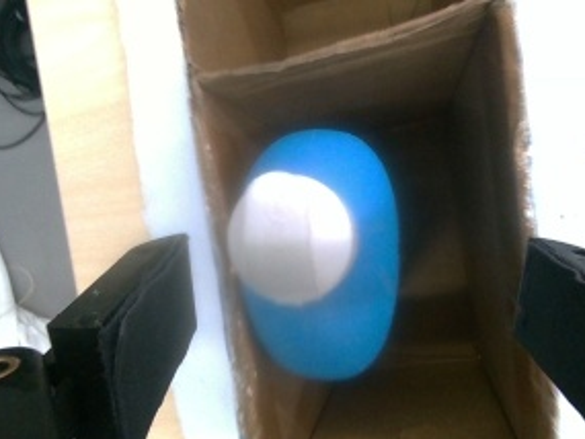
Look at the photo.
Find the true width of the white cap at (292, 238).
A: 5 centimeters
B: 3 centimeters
B
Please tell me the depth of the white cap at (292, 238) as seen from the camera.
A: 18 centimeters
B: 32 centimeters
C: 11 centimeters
C
